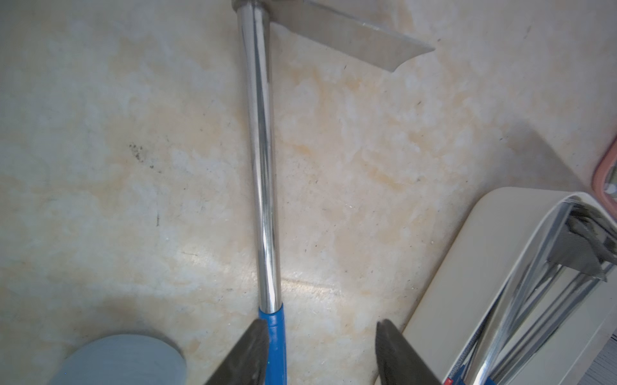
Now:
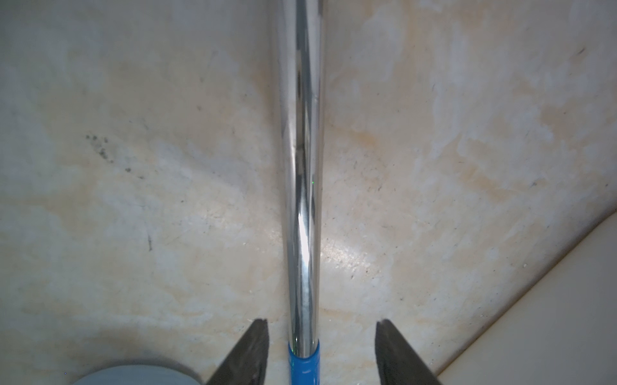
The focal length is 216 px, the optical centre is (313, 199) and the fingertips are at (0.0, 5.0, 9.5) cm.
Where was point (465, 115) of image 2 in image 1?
[362, 136]
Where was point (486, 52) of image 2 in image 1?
[365, 102]
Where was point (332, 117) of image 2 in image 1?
[281, 136]
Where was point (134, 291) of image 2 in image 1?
[140, 260]
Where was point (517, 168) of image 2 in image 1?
[404, 169]
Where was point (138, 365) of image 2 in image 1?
[131, 335]
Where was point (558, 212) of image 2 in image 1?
[442, 200]
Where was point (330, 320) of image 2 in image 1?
[292, 290]
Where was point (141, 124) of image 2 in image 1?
[165, 138]
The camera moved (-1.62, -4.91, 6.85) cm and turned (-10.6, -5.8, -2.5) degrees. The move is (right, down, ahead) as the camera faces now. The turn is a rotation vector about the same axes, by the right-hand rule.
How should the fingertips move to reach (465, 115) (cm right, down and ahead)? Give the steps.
Match in image 1: (362, 136)
Lens distortion: small
With the camera's turn undone = (362, 136) rotated by (10.6, 5.8, 2.5) degrees = (394, 90)
Shift in x = 394 - 465 = -71 px
Pixels from centre = 394 - 313 = 81 px
Depth = (focal length * move right - pixels from centre * move ahead) / shift = (216 * (-1.62) - 81 * 6.85) / (-71) = (-349.92 - 554.85) / (-71) = -904.77 / (-71) = 12.7 cm
Right of the camera ≈ 8.9 cm
Down from the camera ≈ -4.7 cm
From the fingertips = (right, down, depth) - fingertips = (8.9, -4.7, 12.7) - (0.0, 5.0, 9.5) = (8.9, -9.7, 3.2) cm
Between the fingers? no
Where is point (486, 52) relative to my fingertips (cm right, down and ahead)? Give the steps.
Match in image 1: (365, 102)
Lens distortion: small
With the camera's turn undone = (365, 102) rotated by (10.6, 5.8, 2.5) degrees = (402, 48)
Shift in x = 402 - 486 = -84 px
Pixels from centre = 402 - 313 = 89 px
Depth = (focal length * move right - pixels from centre * move ahead) / shift = (216 * (-1.62) - 89 * 6.85) / (-84) = (-349.92 - 609.65) / (-84) = -959.57 / (-84) = 11.4 cm
Right of the camera ≈ 9.1 cm
Down from the camera ≈ -7.4 cm
From the fingertips = (right, down, depth) - fingertips = (9.1, -7.4, 11.4) - (0.0, 5.0, 9.5) = (9.1, -12.4, 1.9) cm
Between the fingers? no
